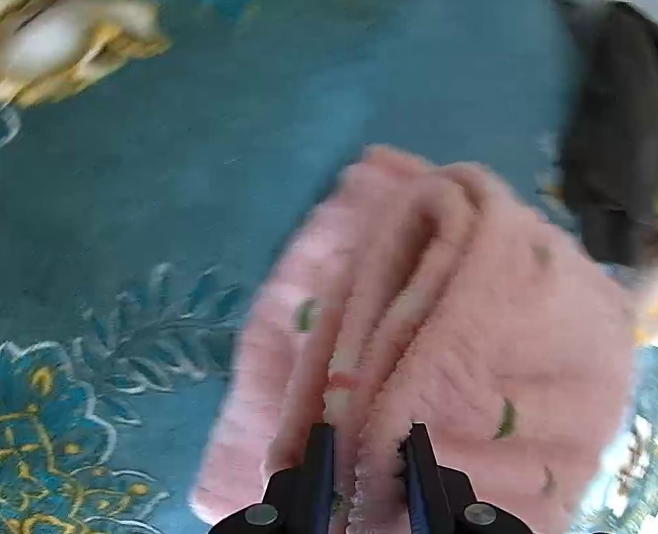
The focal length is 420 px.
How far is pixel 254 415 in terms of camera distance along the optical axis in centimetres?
19.9

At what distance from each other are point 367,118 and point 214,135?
91mm

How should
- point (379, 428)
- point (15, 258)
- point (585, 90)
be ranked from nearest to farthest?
point (379, 428) < point (15, 258) < point (585, 90)

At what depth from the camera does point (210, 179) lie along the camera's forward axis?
217 millimetres

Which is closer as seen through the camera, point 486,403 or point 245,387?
point 486,403

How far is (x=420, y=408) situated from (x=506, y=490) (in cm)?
4.8

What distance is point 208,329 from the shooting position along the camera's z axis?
21.7 cm

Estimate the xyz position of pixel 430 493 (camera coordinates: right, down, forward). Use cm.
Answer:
(2.1, 4.6, 7.4)

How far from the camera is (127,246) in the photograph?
0.659ft

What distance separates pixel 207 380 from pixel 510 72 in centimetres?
31.4

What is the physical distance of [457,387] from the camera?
0.389 ft

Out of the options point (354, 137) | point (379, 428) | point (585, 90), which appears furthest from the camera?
point (585, 90)

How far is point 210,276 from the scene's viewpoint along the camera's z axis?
0.218 meters

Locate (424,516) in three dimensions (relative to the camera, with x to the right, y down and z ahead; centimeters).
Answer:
(1.8, 4.8, 6.9)

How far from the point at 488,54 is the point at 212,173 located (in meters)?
0.226

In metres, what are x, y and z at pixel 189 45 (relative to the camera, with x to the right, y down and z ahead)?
(-0.082, -0.130, 0.207)

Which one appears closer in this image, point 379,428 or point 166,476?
point 379,428

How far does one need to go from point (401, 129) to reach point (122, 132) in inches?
6.49

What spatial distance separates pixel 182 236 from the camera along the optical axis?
0.213 metres

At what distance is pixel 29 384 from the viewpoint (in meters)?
0.170

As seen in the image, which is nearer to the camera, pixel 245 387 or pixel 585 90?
pixel 245 387

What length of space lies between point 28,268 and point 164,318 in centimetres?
8.1

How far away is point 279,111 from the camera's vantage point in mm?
227
